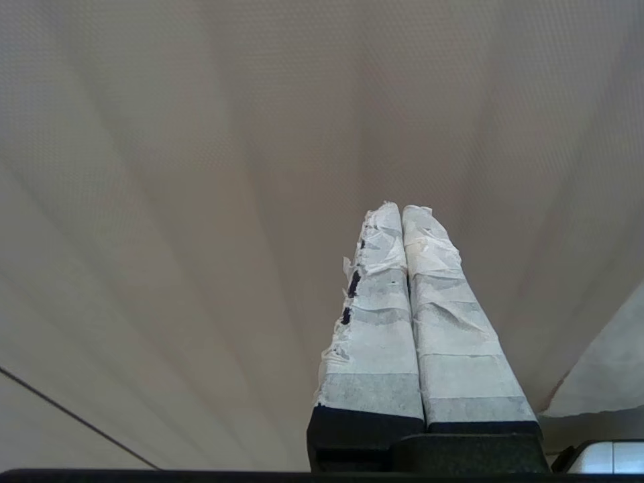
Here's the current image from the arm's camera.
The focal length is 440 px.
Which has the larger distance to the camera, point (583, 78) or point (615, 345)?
Point (615, 345).
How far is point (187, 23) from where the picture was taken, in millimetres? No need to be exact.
Approximately 180mm.
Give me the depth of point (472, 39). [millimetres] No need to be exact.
Approximately 182mm.
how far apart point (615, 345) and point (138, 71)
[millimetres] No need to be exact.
Approximately 386mm.
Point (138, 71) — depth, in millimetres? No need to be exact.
Approximately 194mm.
